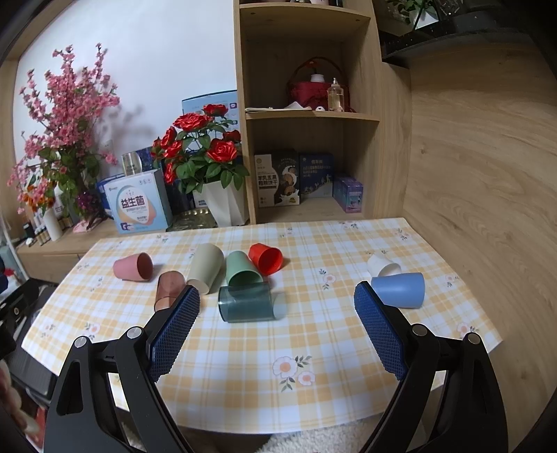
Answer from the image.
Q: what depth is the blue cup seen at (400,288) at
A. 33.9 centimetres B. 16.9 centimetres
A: A. 33.9 centimetres
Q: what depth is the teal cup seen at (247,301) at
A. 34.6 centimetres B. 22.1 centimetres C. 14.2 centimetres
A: A. 34.6 centimetres
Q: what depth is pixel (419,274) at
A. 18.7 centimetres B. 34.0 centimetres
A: B. 34.0 centimetres
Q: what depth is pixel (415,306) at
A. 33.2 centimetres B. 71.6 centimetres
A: A. 33.2 centimetres
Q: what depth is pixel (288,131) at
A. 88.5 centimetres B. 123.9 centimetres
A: A. 88.5 centimetres
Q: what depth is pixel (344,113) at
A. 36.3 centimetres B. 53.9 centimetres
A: B. 53.9 centimetres
